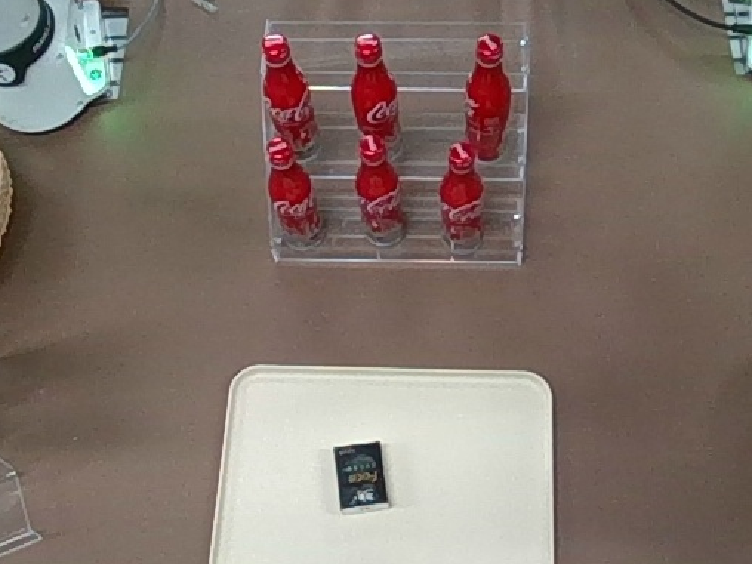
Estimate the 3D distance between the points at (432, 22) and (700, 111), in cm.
38.3
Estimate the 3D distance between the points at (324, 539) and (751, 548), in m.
0.46
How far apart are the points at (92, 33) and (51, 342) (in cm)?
44.9
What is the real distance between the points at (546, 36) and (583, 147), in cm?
17.3
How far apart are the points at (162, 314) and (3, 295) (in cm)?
20.3
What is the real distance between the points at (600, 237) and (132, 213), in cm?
58.9
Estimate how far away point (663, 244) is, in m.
1.19
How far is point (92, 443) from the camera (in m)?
1.12
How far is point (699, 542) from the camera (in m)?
1.05
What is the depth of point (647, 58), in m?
1.29
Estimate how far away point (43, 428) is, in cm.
113.4
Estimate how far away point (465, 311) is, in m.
1.17
